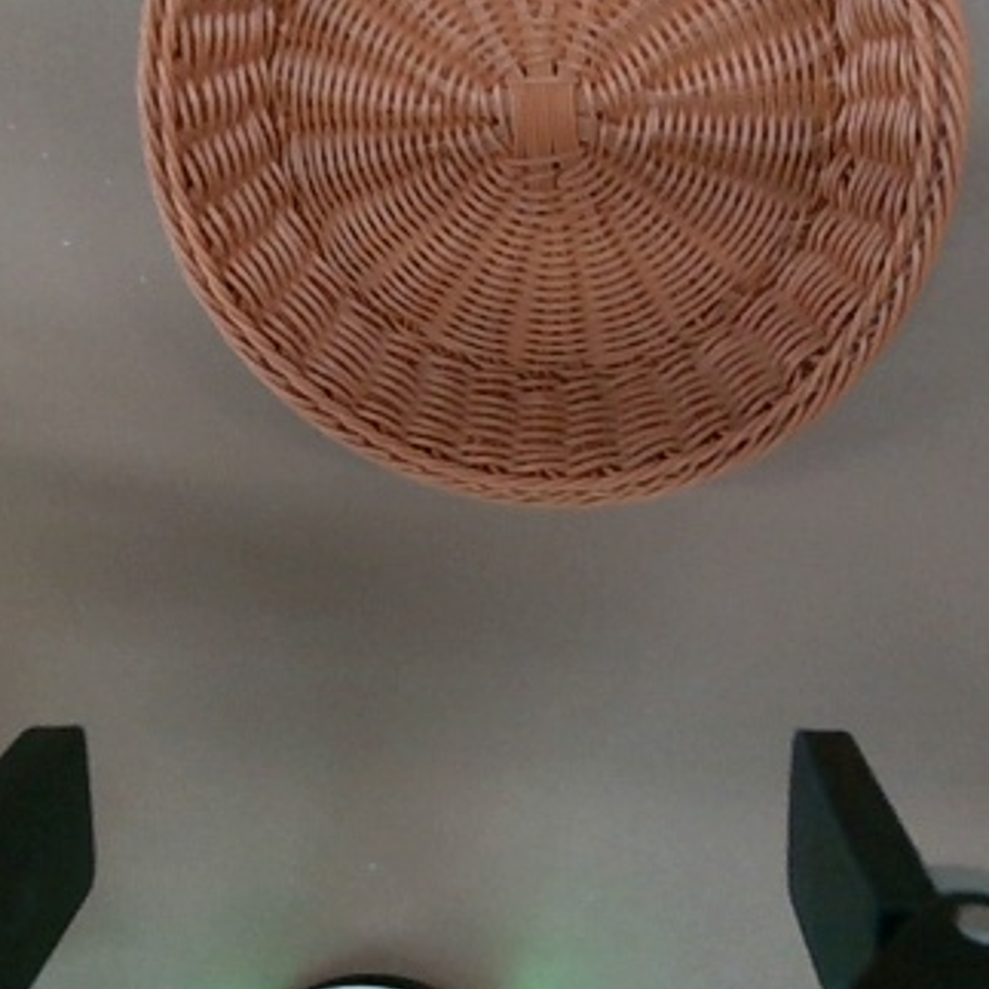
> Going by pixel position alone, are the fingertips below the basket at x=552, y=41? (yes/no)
yes
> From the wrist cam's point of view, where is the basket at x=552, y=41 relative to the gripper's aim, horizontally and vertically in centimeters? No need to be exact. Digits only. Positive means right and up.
+2, +13
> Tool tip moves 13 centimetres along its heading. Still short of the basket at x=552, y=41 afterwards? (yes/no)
yes
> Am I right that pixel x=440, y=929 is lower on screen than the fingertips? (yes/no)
yes
